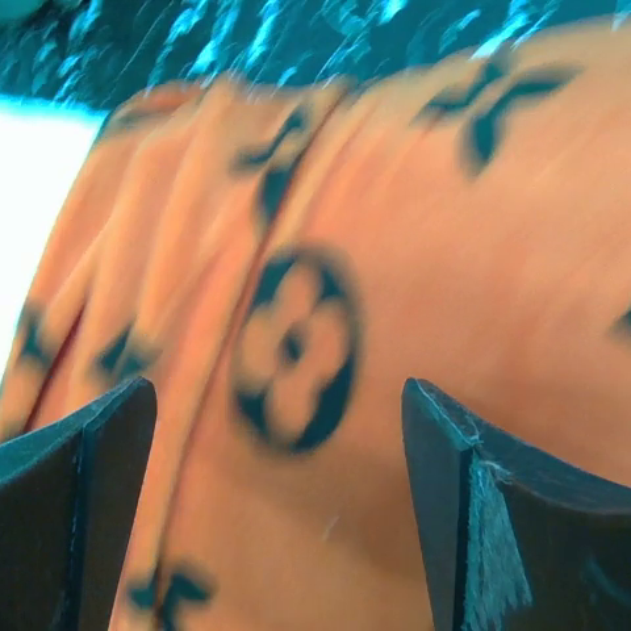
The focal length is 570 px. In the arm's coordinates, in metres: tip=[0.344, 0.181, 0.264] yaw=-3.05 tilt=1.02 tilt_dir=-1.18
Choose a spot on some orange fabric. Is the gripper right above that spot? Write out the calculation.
Orange fabric: at (484, 289)
Going straight down, the gripper lands at: (322, 384)
Gap right in the picture ≈ 0.050 m
Gap up in the picture ≈ 0.027 m
Picture right, in the arm's axes = (cos(yaw), sin(yaw)) = (cos(-3.05), sin(-3.05)) = (-0.996, -0.091)
Picture up, in the arm's axes = (-sin(yaw), cos(yaw)) = (0.091, -0.996)
Move = gap right · picture right + gap up · picture up = 0.050 · (-0.996, -0.091) + 0.027 · (0.091, -0.996) = (-0.047, -0.031) m
Target = tip + move = (0.344, 0.181) + (-0.047, -0.031) = (0.297, 0.150) m
Length of the move = √((-0.047)² + (-0.031)²) = 0.056 m
Lined up (within 0.02 m)? 0.056 ≥ 0.02, so no
